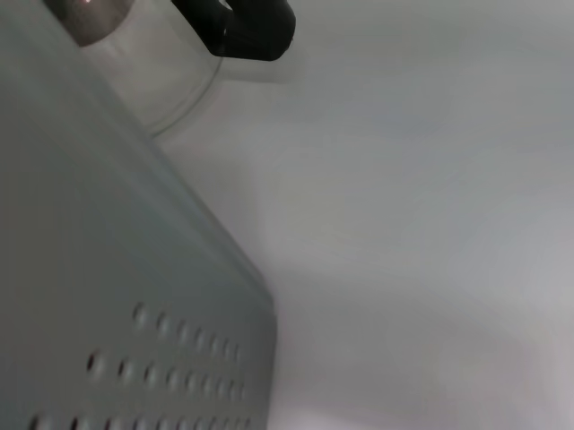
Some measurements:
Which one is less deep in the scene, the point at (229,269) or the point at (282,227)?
That would be the point at (229,269).

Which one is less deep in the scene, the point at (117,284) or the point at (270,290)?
That would be the point at (117,284).

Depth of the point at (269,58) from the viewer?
It's roughly 9.1 in from the lens.

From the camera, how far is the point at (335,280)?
Somewhere near 8.5 in.

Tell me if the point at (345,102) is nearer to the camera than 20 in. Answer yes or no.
Yes.

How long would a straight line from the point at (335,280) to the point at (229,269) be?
Estimated: 3.0 in.

